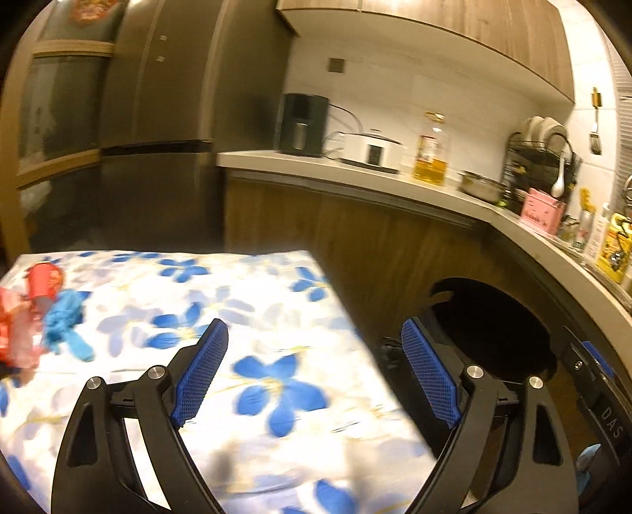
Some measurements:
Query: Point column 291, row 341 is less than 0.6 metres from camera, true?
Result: Yes.
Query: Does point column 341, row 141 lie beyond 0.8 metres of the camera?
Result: Yes.
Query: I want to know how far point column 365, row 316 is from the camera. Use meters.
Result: Close to 0.949 metres.
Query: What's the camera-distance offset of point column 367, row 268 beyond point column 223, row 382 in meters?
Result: By about 0.657 metres.
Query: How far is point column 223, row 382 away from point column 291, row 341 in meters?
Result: Best guess: 0.106 metres.
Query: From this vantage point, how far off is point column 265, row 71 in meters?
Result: Looks like 0.868 metres.
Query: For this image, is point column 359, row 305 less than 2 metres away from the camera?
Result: Yes.
